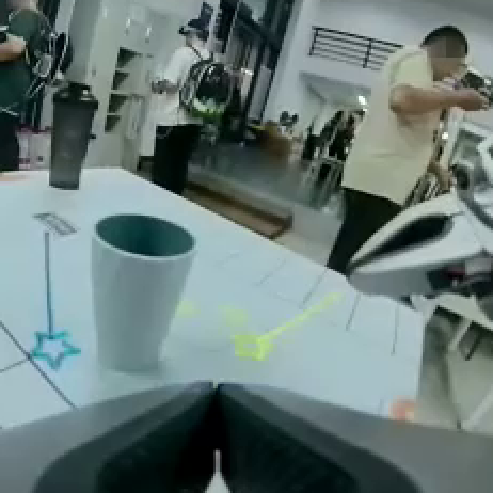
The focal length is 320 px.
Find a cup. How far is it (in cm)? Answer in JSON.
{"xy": [141, 291], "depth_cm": 21.8}
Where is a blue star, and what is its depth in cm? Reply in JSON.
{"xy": [48, 346], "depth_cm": 25.7}
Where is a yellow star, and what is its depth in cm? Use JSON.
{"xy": [255, 346], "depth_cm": 33.0}
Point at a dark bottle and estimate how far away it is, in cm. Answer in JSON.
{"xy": [69, 137], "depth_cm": 59.1}
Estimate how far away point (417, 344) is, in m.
0.39
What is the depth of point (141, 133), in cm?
336.1
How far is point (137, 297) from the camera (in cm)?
22.0
